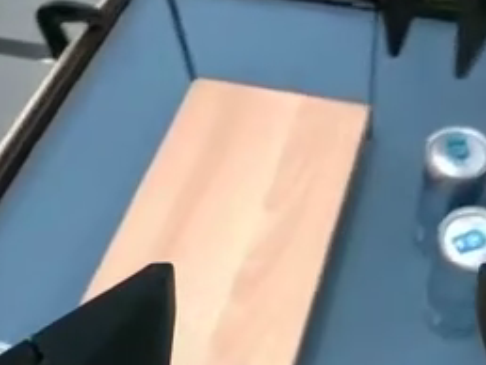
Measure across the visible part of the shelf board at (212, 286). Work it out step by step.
Physical span ≈ 19.4 cm
Edges: (104, 254), (308, 315)
Span in pixels = √((308 - 104)² + (315 - 254)²) = 213 px
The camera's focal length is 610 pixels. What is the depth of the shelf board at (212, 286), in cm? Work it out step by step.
Depth = focal length × physical span / span in pixels = 610 × 19.4 / 213 = 55.6 cm
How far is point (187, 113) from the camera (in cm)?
64.4
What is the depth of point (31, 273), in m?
0.60
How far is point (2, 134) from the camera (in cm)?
186.2
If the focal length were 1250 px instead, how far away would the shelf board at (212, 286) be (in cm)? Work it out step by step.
Depth = focal length × physical span / span in pixels = 1250 × 19.4 / 213 = 113.8 cm
